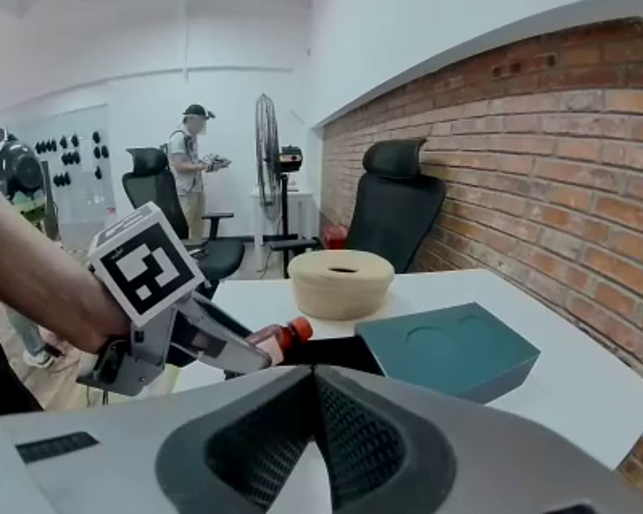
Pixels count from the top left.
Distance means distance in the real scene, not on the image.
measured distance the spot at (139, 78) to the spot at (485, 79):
3.58 m
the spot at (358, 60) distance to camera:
1.23 m
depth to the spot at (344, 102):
1.52 m
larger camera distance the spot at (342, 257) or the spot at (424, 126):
the spot at (424, 126)
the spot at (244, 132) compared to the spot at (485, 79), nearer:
the spot at (485, 79)
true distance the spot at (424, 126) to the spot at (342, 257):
0.84 m
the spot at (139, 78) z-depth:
2.14 m
